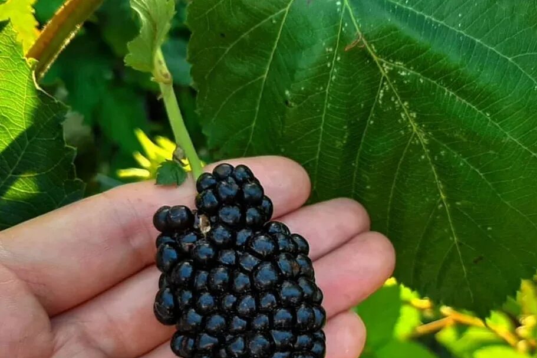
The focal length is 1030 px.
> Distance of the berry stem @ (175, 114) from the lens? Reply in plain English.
22.8 centimetres from the camera.
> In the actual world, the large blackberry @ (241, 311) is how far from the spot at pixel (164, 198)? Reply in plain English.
~4.6 centimetres
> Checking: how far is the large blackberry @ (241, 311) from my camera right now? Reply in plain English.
I'd say 21.5 centimetres.
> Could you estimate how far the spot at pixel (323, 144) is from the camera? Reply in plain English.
24.6 centimetres.
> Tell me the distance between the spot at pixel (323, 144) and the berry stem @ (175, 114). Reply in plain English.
Roughly 3.8 centimetres in a straight line.
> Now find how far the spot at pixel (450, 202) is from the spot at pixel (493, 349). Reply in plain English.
They're about 5.4 centimetres apart.
